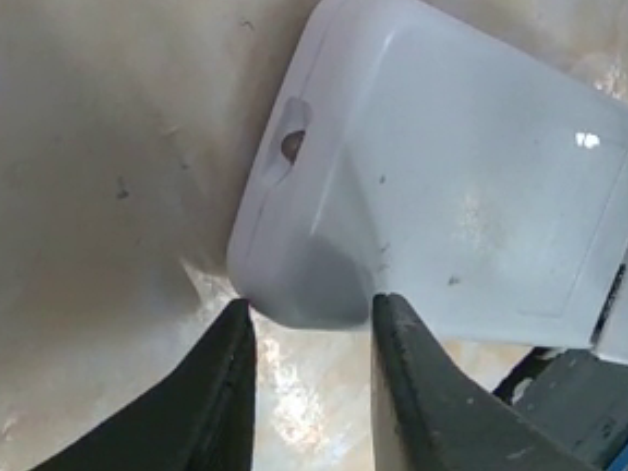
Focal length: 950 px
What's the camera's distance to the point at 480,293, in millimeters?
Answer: about 170 millimeters
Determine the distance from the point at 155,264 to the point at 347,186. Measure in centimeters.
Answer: about 3.2 centimeters
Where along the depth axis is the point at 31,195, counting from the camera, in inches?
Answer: about 5.0 inches
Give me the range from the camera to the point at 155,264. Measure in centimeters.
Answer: about 14.5 centimeters
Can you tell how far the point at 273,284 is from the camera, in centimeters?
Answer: about 14.1 centimeters
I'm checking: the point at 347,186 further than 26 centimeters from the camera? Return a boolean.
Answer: false
